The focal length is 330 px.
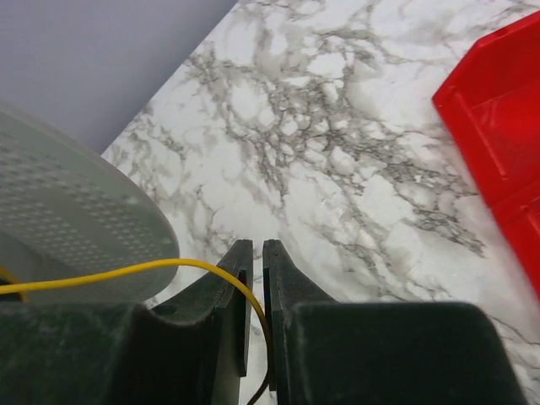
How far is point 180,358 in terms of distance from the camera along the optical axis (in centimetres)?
5.1

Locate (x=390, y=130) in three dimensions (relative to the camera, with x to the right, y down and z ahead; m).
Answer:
(0.128, -0.080, 0.359)

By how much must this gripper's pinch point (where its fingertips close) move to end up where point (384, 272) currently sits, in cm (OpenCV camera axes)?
(11.1, 4.4, 16.1)

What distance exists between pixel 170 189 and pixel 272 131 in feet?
0.577

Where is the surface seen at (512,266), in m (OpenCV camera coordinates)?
(0.195, 0.050, 0.266)

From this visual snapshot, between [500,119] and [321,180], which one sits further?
[321,180]

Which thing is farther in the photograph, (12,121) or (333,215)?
(333,215)

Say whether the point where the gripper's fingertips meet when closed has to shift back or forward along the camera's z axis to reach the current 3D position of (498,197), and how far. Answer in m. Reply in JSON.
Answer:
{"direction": "forward", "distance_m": 0.103}

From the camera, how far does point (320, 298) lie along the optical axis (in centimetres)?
8.1

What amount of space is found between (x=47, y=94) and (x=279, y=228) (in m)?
0.465

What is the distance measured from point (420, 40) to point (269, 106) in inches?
7.83

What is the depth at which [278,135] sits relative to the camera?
16.88 inches

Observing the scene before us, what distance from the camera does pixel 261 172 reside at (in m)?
0.421

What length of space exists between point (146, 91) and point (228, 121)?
0.249 m

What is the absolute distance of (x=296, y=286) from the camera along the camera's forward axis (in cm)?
8.9

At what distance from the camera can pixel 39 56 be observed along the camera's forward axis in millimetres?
508

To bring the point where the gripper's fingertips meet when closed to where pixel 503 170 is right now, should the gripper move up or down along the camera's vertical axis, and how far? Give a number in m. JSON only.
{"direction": "up", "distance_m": 0.046}

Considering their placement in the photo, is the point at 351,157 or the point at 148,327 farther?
the point at 351,157

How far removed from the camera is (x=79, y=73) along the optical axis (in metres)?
0.552

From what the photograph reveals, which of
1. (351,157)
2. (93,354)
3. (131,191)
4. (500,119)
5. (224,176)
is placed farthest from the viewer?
(224,176)

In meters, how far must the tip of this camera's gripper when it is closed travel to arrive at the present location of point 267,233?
0.236

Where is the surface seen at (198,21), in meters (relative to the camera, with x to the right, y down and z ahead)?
(-0.136, -0.339, 0.609)

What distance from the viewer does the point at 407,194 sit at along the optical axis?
12.83 inches

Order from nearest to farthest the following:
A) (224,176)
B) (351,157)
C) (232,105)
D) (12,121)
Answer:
(12,121), (351,157), (224,176), (232,105)

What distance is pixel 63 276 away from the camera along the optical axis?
0.137 meters

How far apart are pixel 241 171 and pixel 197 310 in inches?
14.66

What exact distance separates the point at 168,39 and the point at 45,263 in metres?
0.579
